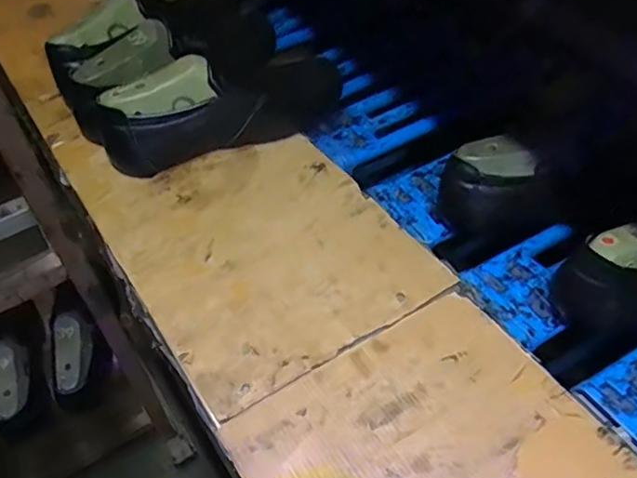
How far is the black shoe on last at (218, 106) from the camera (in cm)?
55.6
